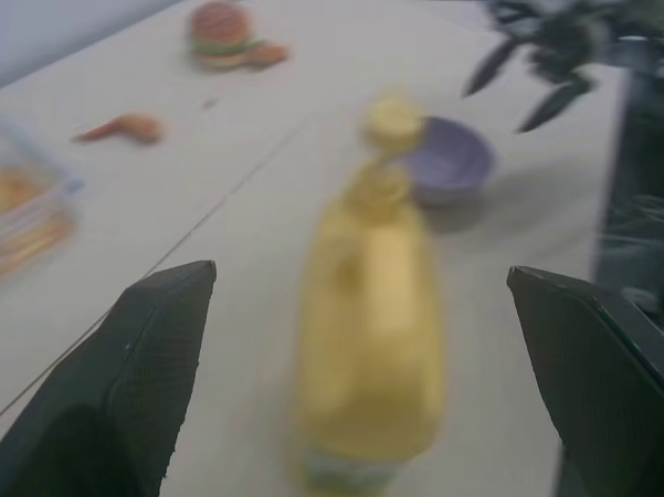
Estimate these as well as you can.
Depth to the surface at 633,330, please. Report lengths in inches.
2.6

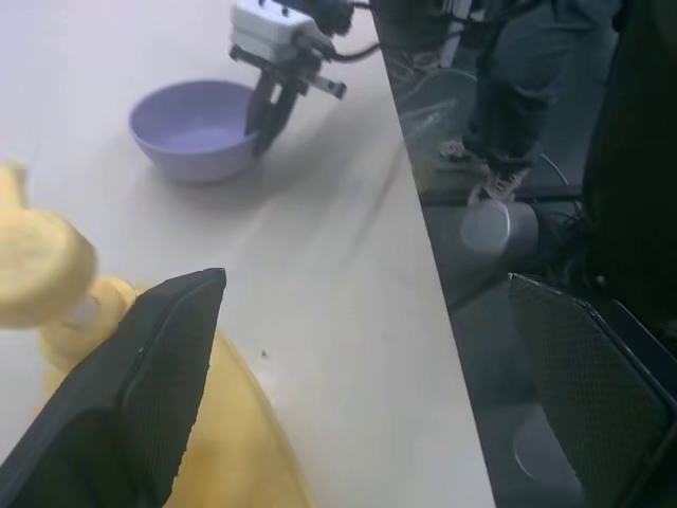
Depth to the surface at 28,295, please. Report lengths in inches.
3.8

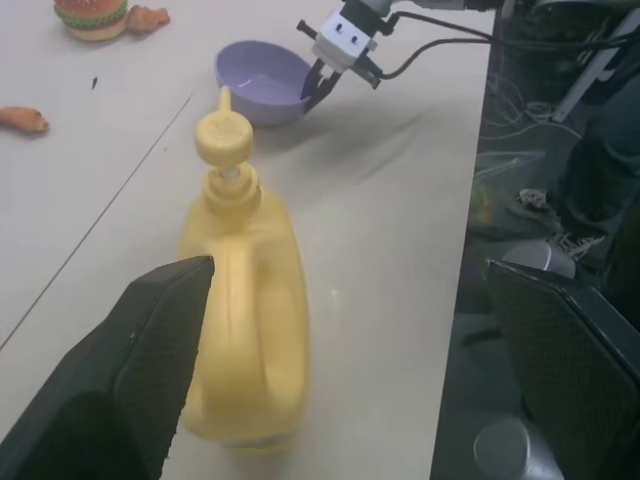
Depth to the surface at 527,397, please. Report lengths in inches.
3.2

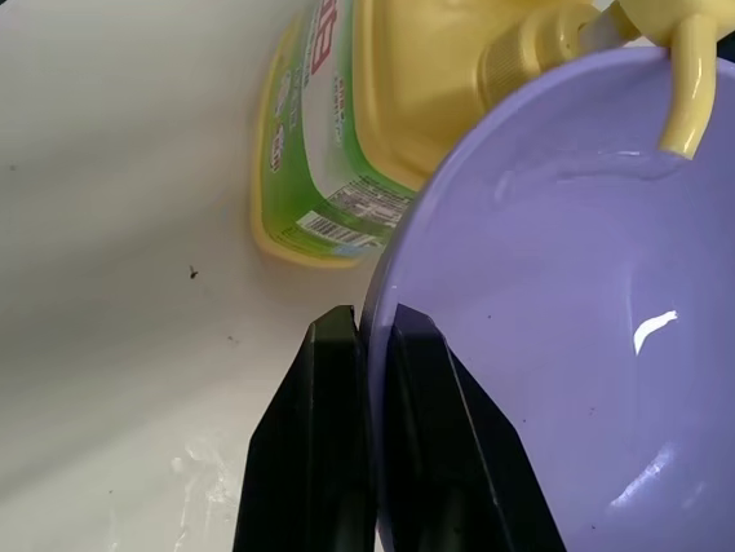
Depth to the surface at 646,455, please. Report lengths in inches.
5.8

